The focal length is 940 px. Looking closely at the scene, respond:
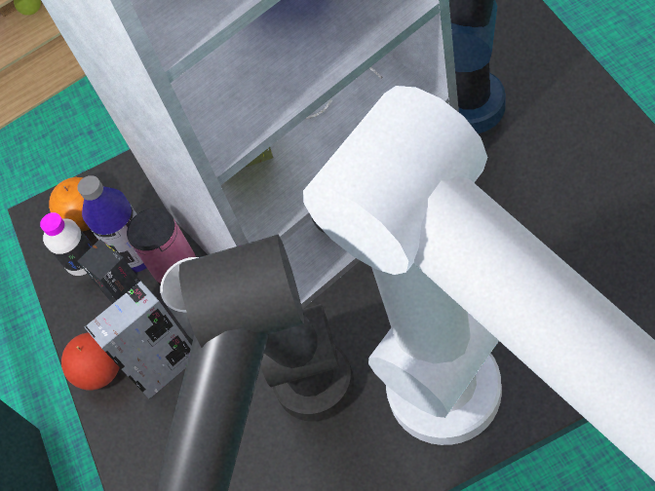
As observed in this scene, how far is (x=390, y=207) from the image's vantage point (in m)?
0.726

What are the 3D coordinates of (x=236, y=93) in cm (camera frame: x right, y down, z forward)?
(-10.0, -16.7, 102.7)

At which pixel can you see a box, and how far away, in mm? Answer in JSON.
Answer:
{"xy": [141, 339], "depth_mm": 1149}

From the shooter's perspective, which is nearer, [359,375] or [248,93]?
[248,93]

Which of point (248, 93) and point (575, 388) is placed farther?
point (248, 93)

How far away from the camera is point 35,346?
2.123 meters

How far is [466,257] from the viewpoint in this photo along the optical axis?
73.6 cm

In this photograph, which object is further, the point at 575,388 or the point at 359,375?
the point at 359,375

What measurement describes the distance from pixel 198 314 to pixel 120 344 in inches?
16.17

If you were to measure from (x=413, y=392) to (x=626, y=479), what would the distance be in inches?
34.98

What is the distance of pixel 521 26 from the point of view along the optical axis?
1.457 meters

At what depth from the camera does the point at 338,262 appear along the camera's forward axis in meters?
1.285

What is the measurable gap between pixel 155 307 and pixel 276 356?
0.230 m

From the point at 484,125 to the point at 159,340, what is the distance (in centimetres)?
55.4

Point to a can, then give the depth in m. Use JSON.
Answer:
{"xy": [158, 241], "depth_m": 1.224}

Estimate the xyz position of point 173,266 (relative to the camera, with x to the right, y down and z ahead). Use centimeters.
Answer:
(-20.2, 2.7, 122.8)

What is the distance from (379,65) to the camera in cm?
122.9

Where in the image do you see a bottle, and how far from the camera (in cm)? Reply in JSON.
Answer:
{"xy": [109, 217], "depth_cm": 124.1}

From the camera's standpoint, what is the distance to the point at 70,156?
2.390m

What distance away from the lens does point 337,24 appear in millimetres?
1051
